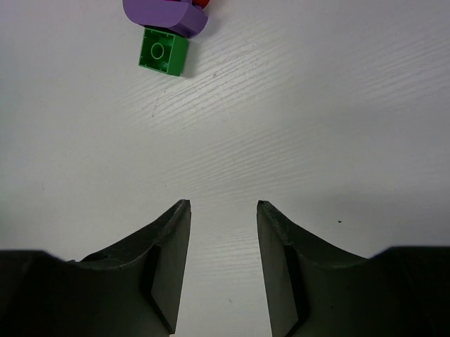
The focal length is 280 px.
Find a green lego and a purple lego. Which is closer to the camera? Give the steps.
Green lego: at (164, 49), depth ≈ 22.6 cm
Purple lego: at (185, 17), depth ≈ 20.6 cm
Comparison: 20.6 < 22.6
Closer to the camera: purple lego
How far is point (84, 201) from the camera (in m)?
0.328
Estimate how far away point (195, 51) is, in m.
0.236
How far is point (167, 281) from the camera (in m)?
0.098
